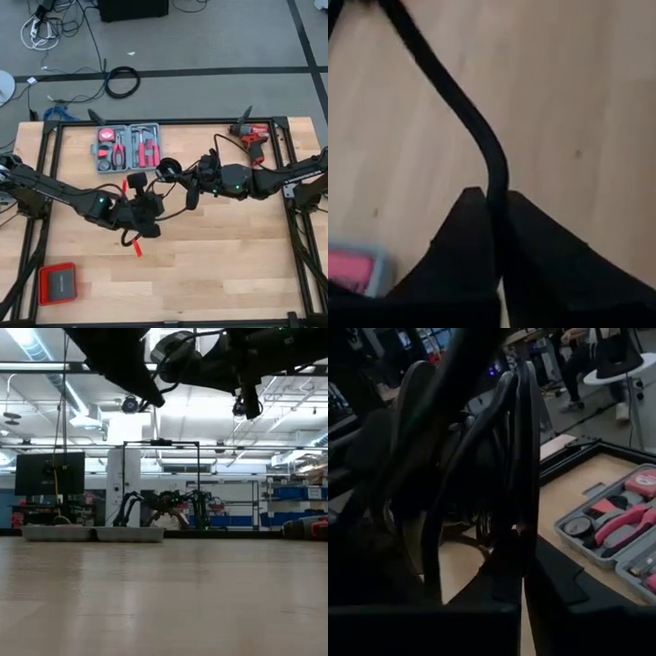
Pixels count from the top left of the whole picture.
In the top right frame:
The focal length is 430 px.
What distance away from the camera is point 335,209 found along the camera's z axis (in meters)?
0.392

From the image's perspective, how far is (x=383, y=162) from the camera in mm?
388

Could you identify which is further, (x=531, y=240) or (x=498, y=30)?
(x=498, y=30)

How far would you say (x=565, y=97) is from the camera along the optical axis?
0.329m

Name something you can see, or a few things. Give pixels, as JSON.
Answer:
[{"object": "cord", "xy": [446, 94]}]

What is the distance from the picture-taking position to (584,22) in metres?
0.348

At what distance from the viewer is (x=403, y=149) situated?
1.256 feet

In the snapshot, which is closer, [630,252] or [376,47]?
[630,252]

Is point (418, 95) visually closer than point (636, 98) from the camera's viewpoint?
No

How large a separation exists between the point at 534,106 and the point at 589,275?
27.8cm

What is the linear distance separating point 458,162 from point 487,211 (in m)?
0.258

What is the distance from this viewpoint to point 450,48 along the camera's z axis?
0.407 m

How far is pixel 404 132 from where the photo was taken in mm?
390

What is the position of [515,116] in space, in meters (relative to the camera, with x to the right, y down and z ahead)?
(0.017, -0.037, 0.343)

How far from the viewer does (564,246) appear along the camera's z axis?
77 millimetres

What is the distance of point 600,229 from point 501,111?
0.125 metres

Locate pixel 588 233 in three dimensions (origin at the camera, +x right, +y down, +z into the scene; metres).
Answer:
(0.060, 0.044, 0.283)

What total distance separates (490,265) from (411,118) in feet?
1.108
